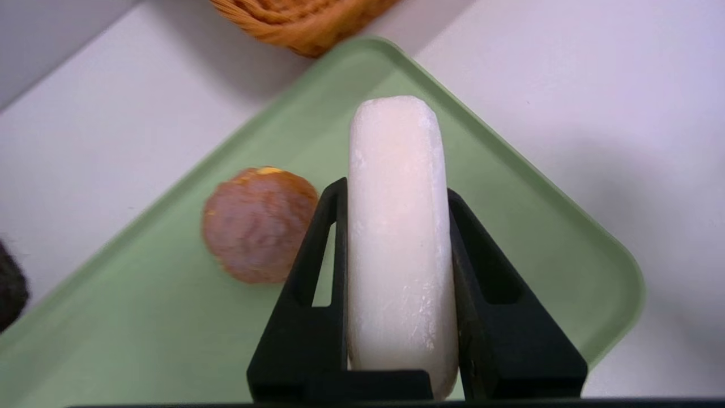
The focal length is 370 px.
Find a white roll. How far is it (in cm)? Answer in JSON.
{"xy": [401, 301], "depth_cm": 8.8}
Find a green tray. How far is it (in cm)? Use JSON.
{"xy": [142, 335], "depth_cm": 24.8}
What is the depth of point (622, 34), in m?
0.266
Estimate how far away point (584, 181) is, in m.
0.245
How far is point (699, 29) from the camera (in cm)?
26.1
